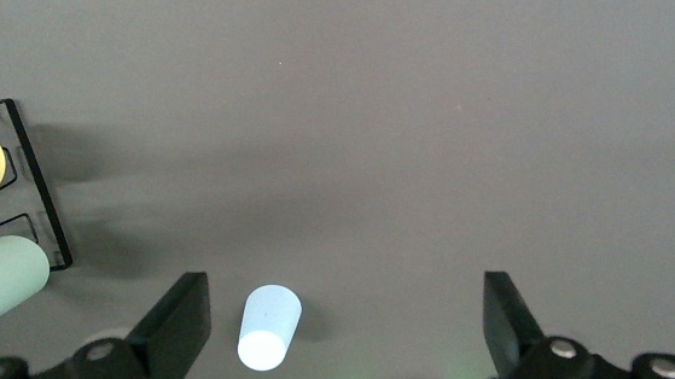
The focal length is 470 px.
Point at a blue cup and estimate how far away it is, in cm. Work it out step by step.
Position in the image: (269, 327)
Edge pixels: (255, 369), (280, 285)
Size in pixels = √((280 − 255)² + (369 − 285)²) = 88 px
True size ≈ 10.6 cm
Distance from the camera = focal length × true size ÷ size in pixels = 470 × 10.6 ÷ 88 = 56.6 cm
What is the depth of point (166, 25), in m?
0.54
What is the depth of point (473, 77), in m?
0.56
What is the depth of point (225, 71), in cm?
55.3
